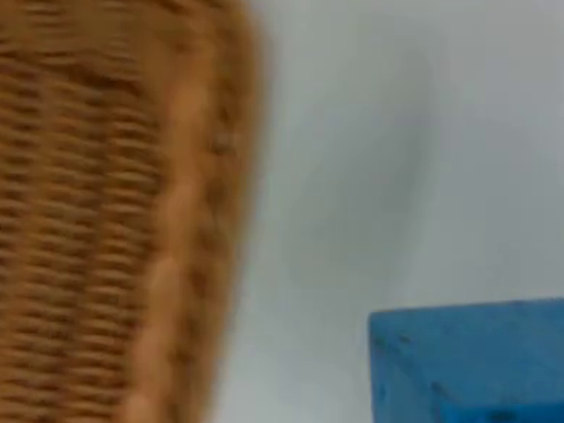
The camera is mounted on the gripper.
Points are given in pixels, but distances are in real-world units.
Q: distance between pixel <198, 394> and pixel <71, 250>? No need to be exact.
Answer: The distance is about 79 mm.
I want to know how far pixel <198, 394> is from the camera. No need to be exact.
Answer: 227 mm.
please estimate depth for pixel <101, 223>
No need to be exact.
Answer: 281 mm, roughly.
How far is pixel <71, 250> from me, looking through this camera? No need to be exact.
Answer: 280 mm, roughly.
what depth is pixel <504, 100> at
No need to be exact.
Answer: 293 mm.
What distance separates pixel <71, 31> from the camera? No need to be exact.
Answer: About 269 mm.
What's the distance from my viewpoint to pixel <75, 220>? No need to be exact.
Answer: Pixel <75, 220> sits about 282 mm away.
